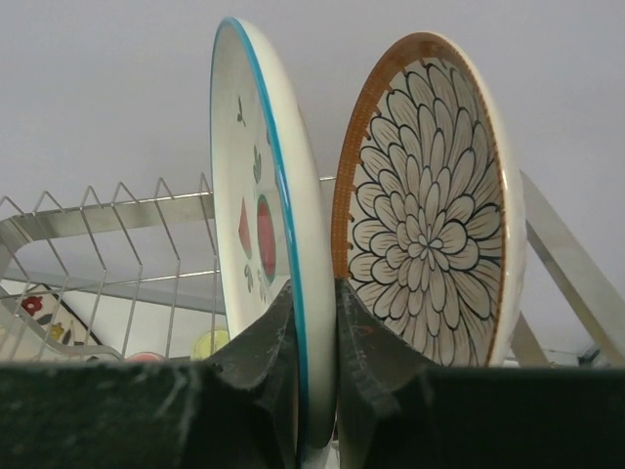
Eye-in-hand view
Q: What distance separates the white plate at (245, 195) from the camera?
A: 9.8 inches
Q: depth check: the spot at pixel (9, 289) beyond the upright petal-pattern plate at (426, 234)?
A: yep
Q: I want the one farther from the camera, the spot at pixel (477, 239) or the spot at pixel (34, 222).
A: the spot at pixel (34, 222)
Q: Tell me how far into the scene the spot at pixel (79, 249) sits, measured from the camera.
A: 27.4 inches
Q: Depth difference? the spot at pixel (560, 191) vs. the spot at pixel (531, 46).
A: 3.4 inches
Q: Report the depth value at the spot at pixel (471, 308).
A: 7.4 inches
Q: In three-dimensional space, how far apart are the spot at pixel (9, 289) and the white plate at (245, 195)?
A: 29.2 inches
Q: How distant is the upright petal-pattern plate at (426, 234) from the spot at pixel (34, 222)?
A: 11.7 inches
